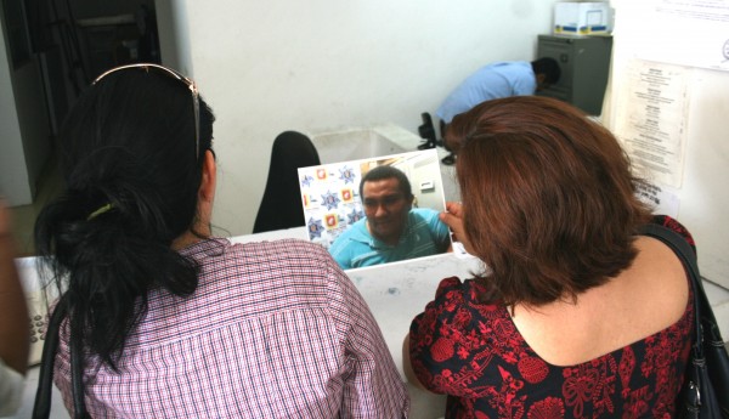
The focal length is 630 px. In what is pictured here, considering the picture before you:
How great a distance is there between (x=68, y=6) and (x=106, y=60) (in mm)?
610

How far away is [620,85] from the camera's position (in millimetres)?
1604

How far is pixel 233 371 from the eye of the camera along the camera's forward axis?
0.78 meters

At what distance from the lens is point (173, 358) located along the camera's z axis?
0.77 m

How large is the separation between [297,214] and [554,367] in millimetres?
1148

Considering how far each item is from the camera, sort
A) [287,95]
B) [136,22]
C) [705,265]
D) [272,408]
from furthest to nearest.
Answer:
[136,22]
[287,95]
[705,265]
[272,408]

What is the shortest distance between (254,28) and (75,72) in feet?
12.8

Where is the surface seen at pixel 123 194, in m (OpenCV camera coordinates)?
(-0.26, -0.02, 0.68)

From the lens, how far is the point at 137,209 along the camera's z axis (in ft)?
2.26

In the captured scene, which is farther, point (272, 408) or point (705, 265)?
point (705, 265)

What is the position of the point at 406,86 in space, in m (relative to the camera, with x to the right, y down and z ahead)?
(0.24, -0.71, 3.62)

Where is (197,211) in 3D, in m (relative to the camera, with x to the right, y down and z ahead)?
(-0.22, 0.00, 0.82)

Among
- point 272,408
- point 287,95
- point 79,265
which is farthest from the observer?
point 287,95

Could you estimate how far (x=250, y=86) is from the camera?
10.6 ft

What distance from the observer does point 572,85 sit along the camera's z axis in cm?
374

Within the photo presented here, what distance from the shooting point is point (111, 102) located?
74cm

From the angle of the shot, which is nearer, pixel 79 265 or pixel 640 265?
pixel 79 265

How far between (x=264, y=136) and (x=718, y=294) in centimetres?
242

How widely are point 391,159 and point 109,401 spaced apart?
31.9 inches

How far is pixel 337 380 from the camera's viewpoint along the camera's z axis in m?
0.83

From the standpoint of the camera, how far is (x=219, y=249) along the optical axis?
2.70 ft

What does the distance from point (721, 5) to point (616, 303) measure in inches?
30.6

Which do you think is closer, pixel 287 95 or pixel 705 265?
pixel 705 265
